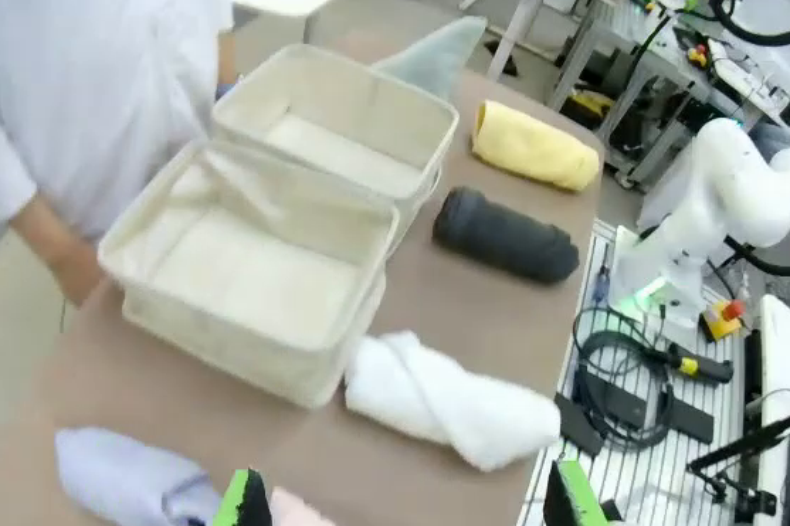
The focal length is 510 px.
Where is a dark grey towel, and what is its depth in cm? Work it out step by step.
Pixel: (477, 227)
Edges: (496, 267), (520, 213)
Apparent span = √((520 − 496)² + (267 − 213)²) = 59 px
Physical span ≈ 8.5 cm
Distance = focal length × physical span / apparent span = 510 × 8.5 / 59 = 73.5 cm
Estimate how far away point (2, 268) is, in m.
1.410
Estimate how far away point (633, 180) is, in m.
2.349
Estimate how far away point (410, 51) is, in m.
0.768
